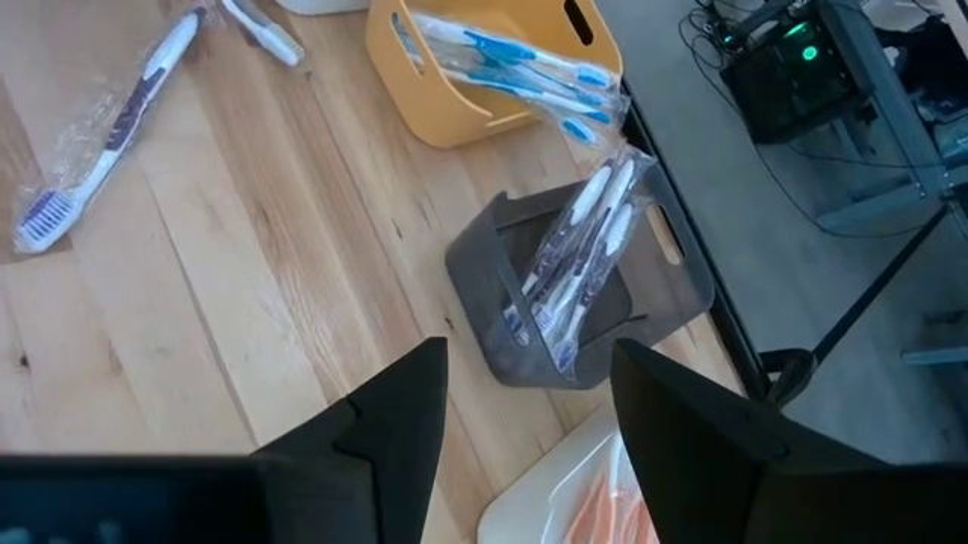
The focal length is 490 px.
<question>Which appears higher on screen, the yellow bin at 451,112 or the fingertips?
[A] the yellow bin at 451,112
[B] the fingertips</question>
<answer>[A] the yellow bin at 451,112</answer>
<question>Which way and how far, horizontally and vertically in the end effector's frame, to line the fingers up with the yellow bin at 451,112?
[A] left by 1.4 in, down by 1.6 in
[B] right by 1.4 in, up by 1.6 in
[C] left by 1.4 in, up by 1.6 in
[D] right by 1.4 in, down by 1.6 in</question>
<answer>[C] left by 1.4 in, up by 1.6 in</answer>
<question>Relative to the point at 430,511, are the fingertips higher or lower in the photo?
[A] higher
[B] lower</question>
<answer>[A] higher</answer>
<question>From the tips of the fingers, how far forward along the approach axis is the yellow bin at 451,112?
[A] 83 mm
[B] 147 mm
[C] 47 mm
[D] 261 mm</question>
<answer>[D] 261 mm</answer>
